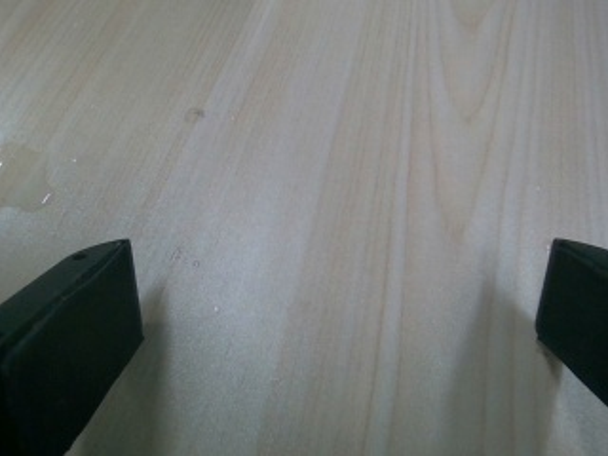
Operator: Where in the image can you see the table?
Robot: x=308, y=227
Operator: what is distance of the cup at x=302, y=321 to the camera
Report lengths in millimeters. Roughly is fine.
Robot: I can't find the cup in this picture.
Operator: What's the range from the camera to the point at x=40, y=179 (millimeters)? Roughly is fine.
Robot: Measured from the camera, the point at x=40, y=179 is 112 mm away.
Operator: Estimate, in the real 3D scene, the distance from the point at x=88, y=379 to the point at x=456, y=52. Report lengths in millimeters. Roughly is fine.
Robot: Straight-line distance, the point at x=88, y=379 to the point at x=456, y=52: 142 mm.
